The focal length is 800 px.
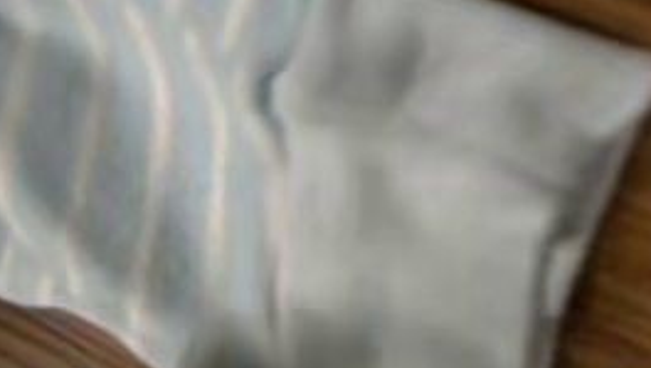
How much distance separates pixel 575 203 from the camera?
86 mm

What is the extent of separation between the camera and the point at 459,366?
103 millimetres

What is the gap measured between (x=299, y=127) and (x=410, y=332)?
0.03 m

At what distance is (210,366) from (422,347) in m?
0.03

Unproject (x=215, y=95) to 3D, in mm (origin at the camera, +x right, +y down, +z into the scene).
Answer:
(-13, -10, 94)

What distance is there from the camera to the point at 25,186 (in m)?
0.11

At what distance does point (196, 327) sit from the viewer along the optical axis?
109 mm

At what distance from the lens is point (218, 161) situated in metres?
0.10

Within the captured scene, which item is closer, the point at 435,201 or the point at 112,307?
the point at 435,201

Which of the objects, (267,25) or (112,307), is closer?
(267,25)

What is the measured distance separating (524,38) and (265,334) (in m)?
0.05

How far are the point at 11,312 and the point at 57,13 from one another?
78mm

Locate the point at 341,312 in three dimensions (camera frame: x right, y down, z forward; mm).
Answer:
(2, 16, 103)

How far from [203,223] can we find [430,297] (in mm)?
31

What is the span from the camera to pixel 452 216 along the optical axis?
0.09 meters

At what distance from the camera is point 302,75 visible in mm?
84

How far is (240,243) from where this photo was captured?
0.341 feet

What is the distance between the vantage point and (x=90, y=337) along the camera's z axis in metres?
0.15

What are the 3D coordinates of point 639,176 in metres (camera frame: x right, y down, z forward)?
(0.036, -0.001, 0.088)

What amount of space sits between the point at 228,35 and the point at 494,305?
0.04 metres
